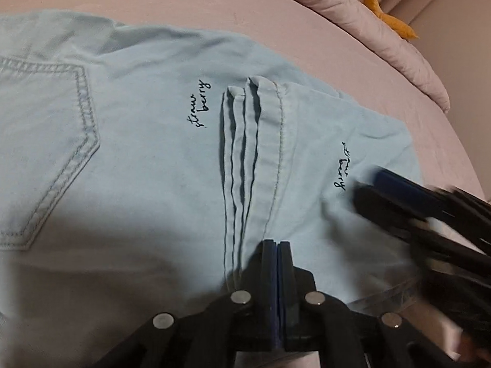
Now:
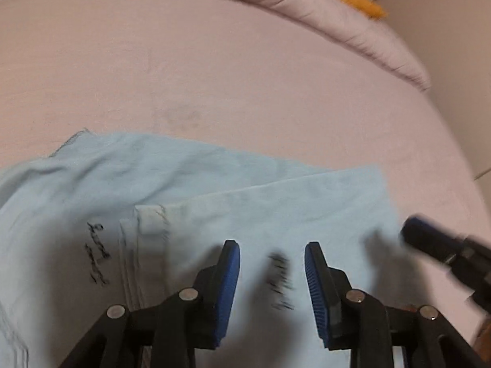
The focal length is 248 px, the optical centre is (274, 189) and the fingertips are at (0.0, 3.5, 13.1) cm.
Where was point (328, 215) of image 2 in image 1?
[376, 138]
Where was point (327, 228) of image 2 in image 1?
[376, 146]
